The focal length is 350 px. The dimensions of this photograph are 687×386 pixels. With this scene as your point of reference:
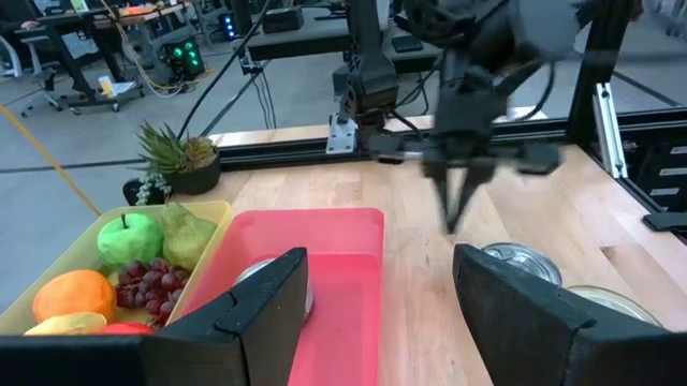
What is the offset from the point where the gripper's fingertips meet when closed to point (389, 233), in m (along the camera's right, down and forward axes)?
(0.048, 0.030, 0.361)

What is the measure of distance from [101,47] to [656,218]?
481.4 centimetres

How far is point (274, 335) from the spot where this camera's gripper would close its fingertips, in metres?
0.045

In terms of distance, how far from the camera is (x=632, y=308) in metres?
0.296

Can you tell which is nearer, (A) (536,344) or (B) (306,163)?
(A) (536,344)

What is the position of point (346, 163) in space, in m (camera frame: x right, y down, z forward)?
(0.000, -0.061, 0.637)

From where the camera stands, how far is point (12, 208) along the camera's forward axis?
2387mm

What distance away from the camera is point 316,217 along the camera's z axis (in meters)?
0.435

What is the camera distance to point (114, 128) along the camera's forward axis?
335.2 centimetres

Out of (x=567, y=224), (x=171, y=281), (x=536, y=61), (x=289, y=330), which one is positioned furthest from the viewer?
(x=567, y=224)

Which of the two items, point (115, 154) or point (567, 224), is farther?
point (115, 154)

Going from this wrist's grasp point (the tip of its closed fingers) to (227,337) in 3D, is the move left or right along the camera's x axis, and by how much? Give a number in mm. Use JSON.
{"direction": "left", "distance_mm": 29}

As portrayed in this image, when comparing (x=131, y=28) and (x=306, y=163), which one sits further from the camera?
(x=131, y=28)

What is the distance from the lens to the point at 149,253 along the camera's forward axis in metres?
0.421

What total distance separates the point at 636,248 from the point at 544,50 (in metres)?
0.282

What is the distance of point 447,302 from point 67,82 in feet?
17.488

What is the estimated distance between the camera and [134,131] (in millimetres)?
3210

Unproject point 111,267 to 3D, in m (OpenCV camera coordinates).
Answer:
(-0.291, 0.088, 0.426)

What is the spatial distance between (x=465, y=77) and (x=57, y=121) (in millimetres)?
4738

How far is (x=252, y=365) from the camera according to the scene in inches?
2.47

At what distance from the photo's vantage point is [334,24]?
3.485 feet

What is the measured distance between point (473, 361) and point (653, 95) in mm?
3252

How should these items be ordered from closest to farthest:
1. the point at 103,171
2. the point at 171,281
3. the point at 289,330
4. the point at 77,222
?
the point at 289,330 < the point at 171,281 < the point at 77,222 < the point at 103,171

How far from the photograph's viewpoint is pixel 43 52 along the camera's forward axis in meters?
3.605

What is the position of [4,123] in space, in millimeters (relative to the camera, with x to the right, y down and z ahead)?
(-3829, -818, 3863)

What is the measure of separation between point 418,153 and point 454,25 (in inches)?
4.96

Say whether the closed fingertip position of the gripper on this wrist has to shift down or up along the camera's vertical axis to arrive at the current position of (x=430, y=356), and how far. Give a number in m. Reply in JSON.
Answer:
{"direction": "down", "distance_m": 0.131}
